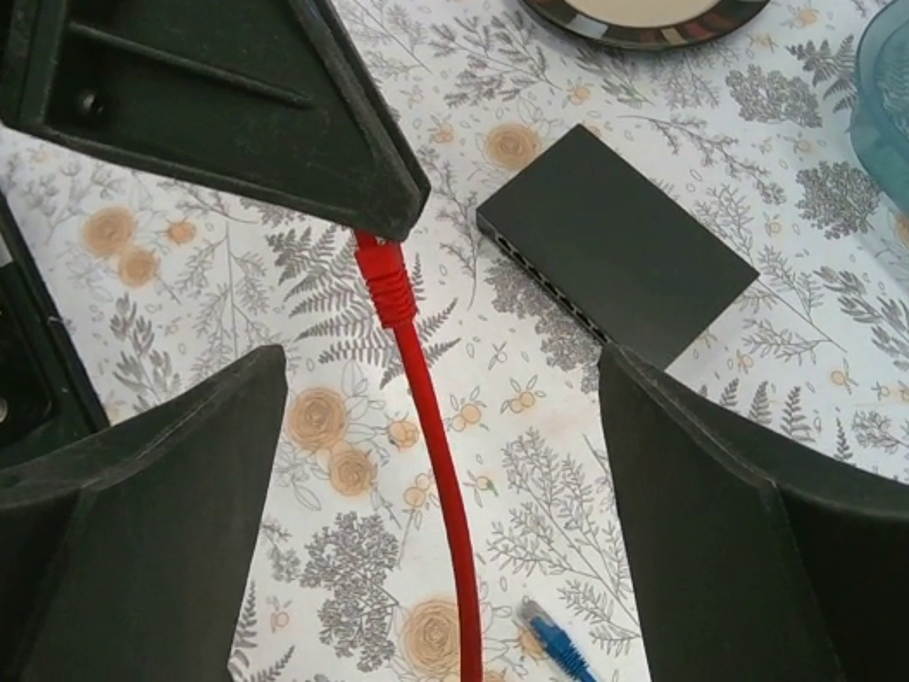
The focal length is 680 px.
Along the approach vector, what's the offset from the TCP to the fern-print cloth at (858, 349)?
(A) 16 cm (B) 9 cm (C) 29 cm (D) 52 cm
A

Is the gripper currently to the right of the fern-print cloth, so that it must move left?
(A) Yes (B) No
B

